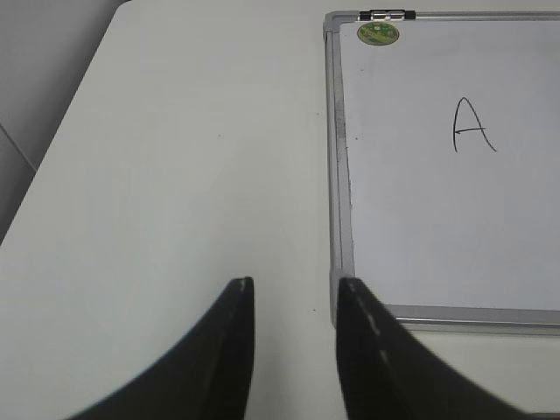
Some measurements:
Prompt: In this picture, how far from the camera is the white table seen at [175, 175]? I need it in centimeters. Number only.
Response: 40.9

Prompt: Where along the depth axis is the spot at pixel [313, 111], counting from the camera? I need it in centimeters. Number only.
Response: 46.6

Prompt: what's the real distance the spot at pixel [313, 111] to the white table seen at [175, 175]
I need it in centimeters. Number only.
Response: 16.4

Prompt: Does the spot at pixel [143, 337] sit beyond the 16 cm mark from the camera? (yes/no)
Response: yes

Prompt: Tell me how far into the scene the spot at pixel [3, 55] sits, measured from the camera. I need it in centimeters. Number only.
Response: 42.6

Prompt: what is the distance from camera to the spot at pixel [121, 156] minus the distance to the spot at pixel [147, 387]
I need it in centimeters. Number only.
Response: 35.3

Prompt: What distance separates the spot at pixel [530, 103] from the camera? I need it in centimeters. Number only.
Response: 46.4

